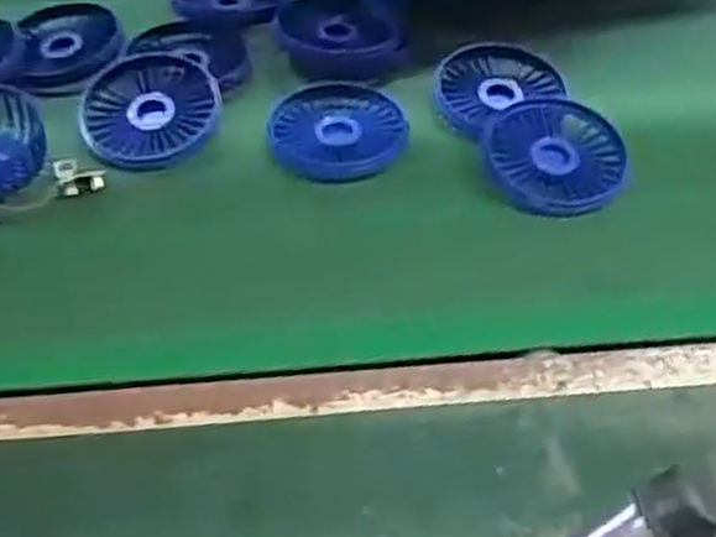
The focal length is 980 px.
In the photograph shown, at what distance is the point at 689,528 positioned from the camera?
265mm

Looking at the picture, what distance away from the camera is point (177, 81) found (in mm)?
631

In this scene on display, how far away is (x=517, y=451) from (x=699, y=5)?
516mm

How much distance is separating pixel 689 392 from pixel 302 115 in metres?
0.29

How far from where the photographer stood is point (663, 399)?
1.527 ft

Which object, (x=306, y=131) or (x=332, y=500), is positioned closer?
(x=332, y=500)

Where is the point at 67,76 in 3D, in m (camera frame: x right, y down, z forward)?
(-0.200, -0.132, 0.675)

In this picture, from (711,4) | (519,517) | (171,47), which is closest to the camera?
(519,517)

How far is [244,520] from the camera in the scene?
1.407 feet

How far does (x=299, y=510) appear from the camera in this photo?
0.43 metres

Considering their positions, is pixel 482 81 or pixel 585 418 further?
pixel 482 81

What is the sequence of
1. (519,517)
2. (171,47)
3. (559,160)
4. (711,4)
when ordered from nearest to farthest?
(519,517), (559,160), (171,47), (711,4)

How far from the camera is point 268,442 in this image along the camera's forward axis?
455mm

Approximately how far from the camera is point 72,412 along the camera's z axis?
0.46 m

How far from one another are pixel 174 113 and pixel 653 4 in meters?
0.42

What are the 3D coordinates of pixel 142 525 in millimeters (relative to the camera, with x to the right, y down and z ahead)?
(-93, 111, 425)

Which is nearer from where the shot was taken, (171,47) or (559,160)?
(559,160)

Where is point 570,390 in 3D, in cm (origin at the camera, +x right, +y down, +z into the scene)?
(10.2, 5.9, 47.4)

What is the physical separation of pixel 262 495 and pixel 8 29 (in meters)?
0.40

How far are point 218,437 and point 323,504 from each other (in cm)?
6.1

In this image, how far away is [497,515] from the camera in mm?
429

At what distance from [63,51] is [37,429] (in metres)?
0.32

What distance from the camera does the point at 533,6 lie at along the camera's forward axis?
0.81m
